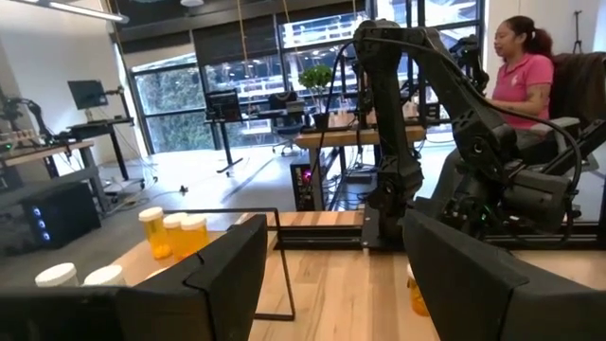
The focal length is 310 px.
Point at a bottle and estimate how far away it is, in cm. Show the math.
Position in the image: (150, 216)
Endpoints: (149, 209), (160, 259)
Apparent span = sqrt((160 - 149)^2 + (259 - 209)^2) = 51 px
True span ≈ 6.4 cm
Distance from the camera = focal length * true span / apparent span = 310 * 6.4 / 51 = 38.9 cm
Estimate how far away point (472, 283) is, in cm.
6.8
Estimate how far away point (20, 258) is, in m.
2.471
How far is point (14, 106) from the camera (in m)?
2.983
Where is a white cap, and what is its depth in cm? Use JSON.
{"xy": [60, 274], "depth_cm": 25.3}
